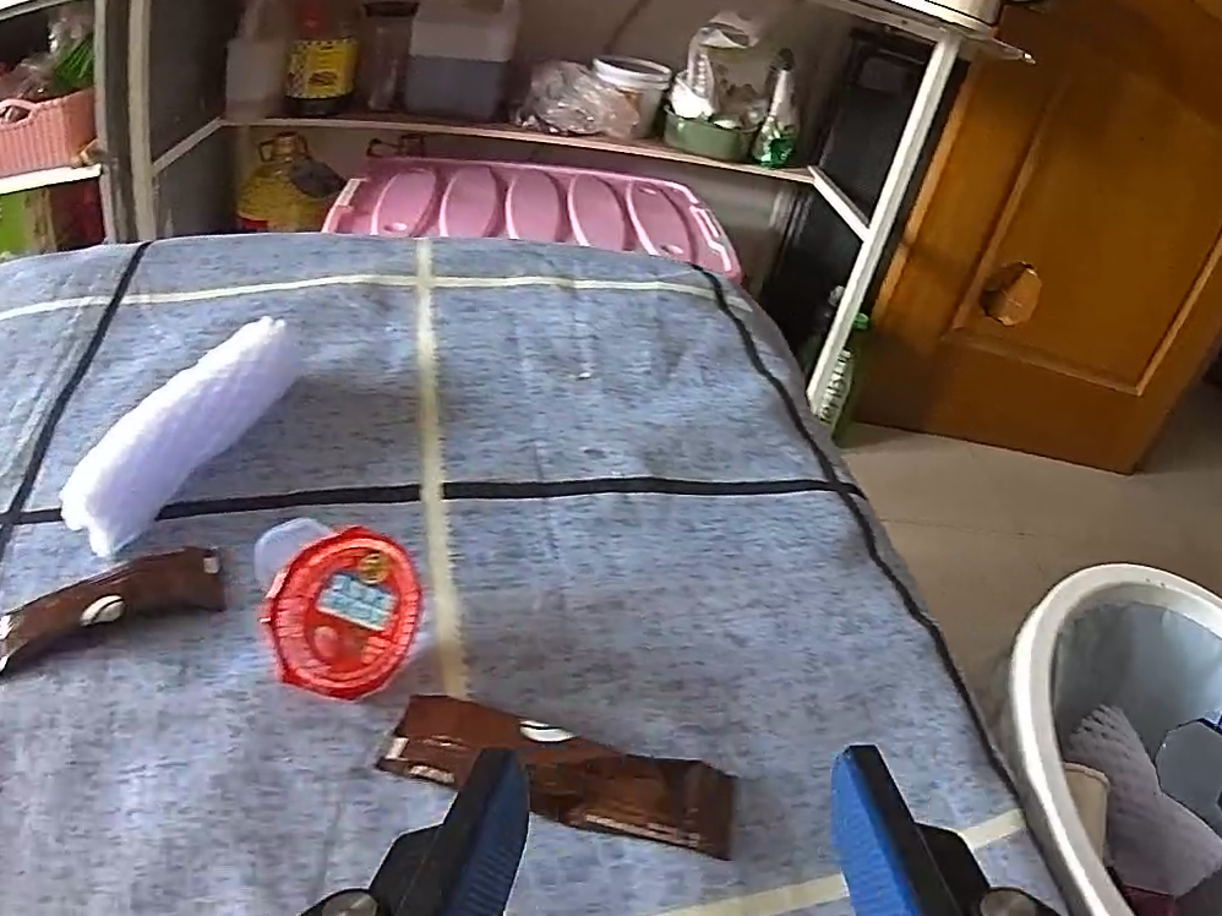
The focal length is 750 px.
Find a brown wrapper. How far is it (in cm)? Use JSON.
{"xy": [587, 785], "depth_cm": 18.3}
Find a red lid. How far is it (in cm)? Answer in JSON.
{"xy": [342, 609], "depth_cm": 17.9}
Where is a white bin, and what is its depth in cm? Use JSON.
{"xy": [1145, 642], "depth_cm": 33.8}
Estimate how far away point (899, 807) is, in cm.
9.9
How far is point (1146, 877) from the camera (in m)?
0.311
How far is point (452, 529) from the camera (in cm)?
24.1
